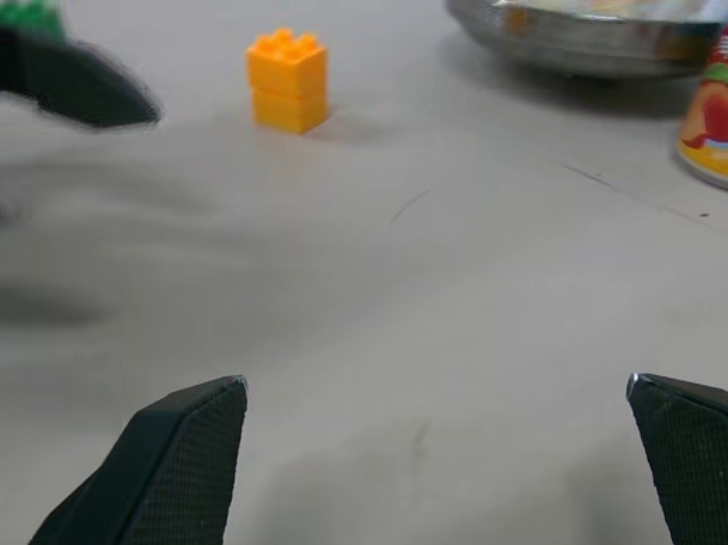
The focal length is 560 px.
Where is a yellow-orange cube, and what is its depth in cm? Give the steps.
Pixel: (287, 63)
Opposite edges: (248, 62), (326, 62)
Size in the image = 326 - 248 = 78 px
Physical size ≈ 4.2 cm
Distance from the camera = focal length × physical size / size in the image = 560 × 4.2 / 78 = 30.2 cm
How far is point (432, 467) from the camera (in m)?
0.148
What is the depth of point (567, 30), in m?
0.298
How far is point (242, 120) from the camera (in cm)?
31.8
